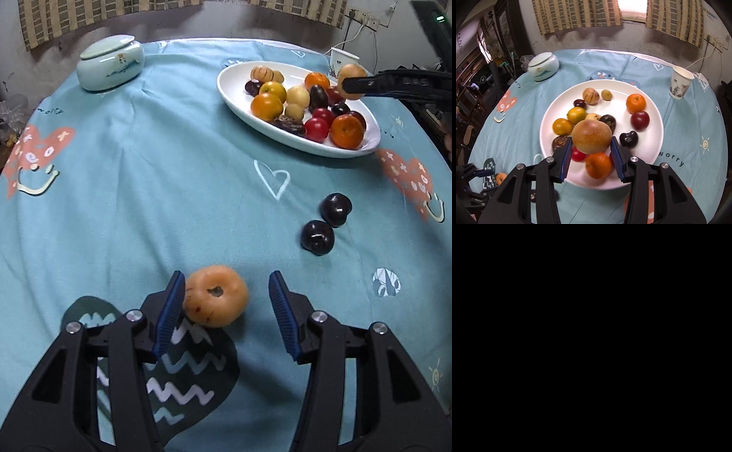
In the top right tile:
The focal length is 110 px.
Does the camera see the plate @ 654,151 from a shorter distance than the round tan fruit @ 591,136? nope
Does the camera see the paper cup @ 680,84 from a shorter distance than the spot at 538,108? yep
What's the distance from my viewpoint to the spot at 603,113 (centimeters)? approximately 24.2 centimeters
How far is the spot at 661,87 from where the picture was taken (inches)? approximately 10.6 inches
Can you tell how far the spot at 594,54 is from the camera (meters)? approximately 0.433 meters
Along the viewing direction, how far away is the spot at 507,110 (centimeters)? approximately 30.7 centimeters
